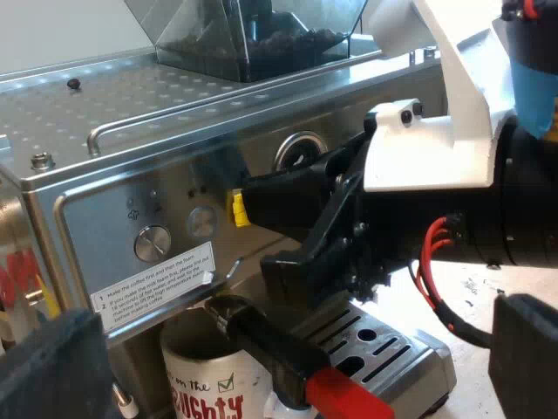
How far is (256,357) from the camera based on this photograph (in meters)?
0.317

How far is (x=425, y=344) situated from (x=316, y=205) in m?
0.294

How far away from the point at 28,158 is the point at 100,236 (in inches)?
1.89

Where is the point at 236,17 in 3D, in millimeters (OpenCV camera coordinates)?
(-31, -128, 332)

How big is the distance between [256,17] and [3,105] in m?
0.170

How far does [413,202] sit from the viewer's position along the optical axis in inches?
9.51

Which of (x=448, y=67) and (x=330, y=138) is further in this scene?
(x=330, y=138)

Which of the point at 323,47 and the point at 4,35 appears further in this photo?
the point at 4,35

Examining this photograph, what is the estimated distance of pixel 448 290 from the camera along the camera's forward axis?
0.671 m

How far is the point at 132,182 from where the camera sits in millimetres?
248

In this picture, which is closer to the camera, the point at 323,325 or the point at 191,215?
the point at 191,215

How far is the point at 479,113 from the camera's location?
0.213 metres

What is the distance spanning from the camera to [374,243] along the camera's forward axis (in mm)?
256

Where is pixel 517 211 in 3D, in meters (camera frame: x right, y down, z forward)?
(0.092, -0.004, 0.213)

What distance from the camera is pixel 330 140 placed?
328 mm

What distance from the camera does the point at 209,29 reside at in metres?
0.359

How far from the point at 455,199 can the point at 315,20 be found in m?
0.199
